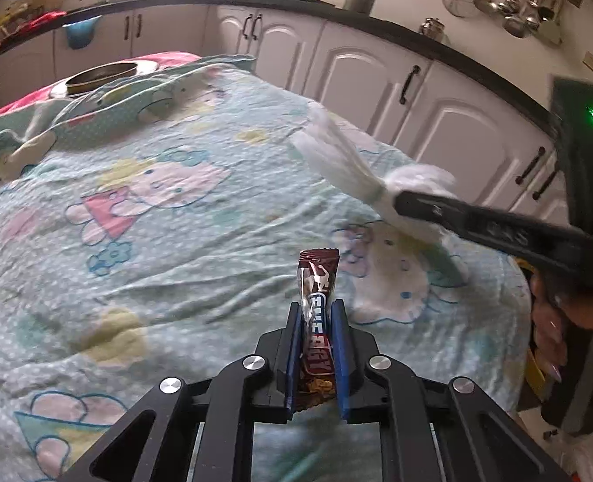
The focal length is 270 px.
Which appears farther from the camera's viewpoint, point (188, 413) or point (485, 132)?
point (485, 132)

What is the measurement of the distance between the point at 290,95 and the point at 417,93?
48.9cm

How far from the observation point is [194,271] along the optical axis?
0.138 metres

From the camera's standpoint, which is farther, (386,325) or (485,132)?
(485,132)

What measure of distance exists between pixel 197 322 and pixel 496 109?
0.746 metres

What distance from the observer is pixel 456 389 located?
0.197 ft

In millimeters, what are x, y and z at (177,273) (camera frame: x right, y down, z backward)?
(-64, 17, -134)

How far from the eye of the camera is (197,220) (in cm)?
16.2

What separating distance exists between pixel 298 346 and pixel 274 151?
18.4cm

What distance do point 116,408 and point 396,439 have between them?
112 mm

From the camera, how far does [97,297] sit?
110 mm

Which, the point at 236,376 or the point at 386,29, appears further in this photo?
the point at 386,29

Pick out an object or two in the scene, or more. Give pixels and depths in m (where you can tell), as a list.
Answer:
- brown candy wrapper (317,296): 0.118 m
- metal bowl (101,74)
- cartoon bedsheet (147,250): 0.138 m

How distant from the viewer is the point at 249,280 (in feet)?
0.468

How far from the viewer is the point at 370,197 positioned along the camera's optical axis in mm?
181

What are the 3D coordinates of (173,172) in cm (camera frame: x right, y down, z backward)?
(-9.3, -5.2, -18.6)

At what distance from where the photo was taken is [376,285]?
0.163 m

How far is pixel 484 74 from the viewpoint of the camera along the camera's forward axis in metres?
0.445
